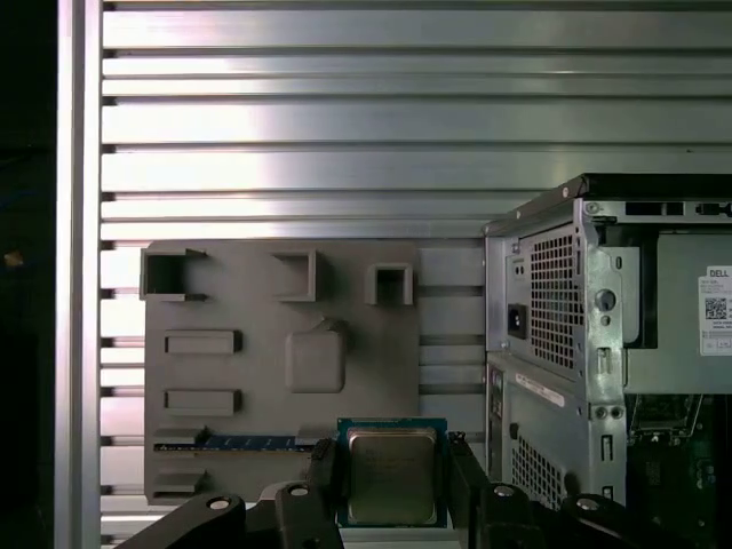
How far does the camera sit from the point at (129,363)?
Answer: Somewhere near 36.8 cm.
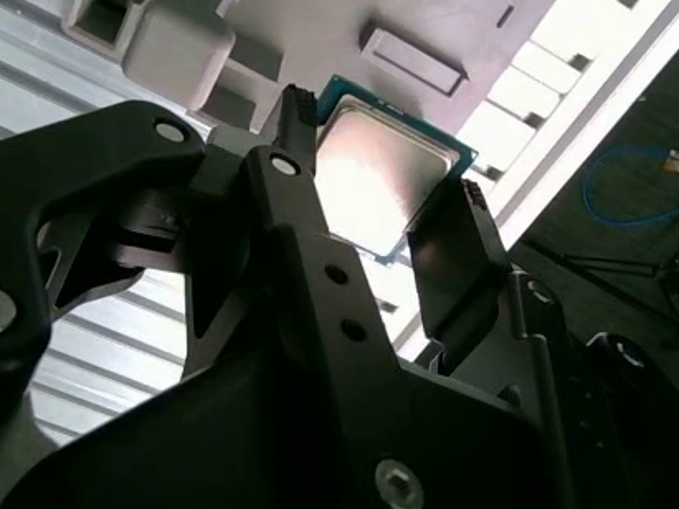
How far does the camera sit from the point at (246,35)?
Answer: Somewhere near 33.7 cm.
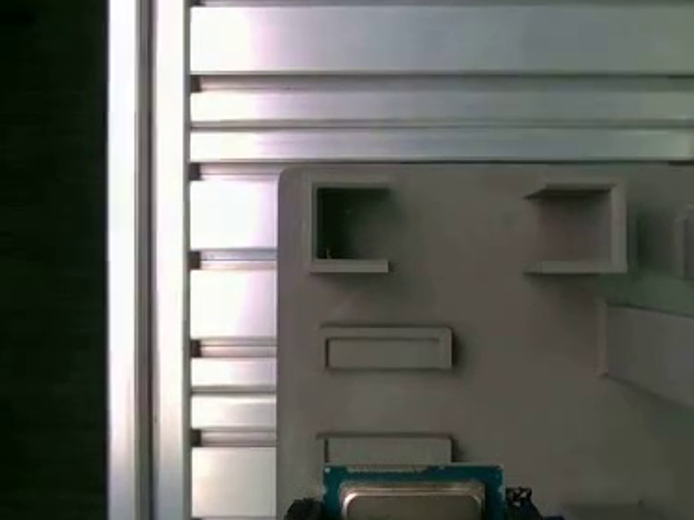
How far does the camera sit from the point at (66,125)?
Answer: Somewhere near 120.7 cm.
